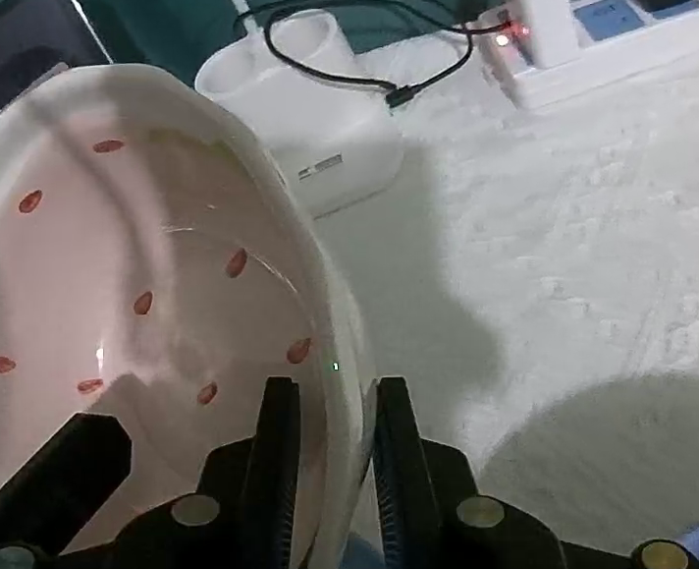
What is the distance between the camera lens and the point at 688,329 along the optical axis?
230 millimetres

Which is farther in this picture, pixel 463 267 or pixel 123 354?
pixel 463 267

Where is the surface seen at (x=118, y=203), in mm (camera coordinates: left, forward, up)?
(55, 135, 18)

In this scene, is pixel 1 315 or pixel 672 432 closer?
pixel 1 315

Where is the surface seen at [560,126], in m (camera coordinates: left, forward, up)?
(-0.116, 0.308, 0.085)

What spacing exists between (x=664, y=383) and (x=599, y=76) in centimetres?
17.6

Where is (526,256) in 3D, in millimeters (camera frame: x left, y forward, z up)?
(-85, 280, 13)

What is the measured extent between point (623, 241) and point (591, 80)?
103 mm

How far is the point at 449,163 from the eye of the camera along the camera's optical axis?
32.5 centimetres

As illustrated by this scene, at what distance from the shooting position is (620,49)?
0.292 metres

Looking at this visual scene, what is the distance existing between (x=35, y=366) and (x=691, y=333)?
0.244 meters

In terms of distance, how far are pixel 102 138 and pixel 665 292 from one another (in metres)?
0.231

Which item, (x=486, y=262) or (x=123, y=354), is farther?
(x=486, y=262)

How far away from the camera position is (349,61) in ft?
1.076

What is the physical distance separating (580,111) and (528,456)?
188 millimetres

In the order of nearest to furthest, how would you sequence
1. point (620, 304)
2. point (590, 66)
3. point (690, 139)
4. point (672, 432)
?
point (672, 432), point (620, 304), point (690, 139), point (590, 66)

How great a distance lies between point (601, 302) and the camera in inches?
9.98

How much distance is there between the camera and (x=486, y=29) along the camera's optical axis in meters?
0.330

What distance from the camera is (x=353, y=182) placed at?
33.6 cm

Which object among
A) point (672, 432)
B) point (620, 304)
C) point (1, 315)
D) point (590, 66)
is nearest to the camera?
point (1, 315)

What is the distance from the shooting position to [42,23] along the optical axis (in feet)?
1.019

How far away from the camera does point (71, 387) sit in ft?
0.489

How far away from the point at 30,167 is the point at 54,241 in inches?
0.81
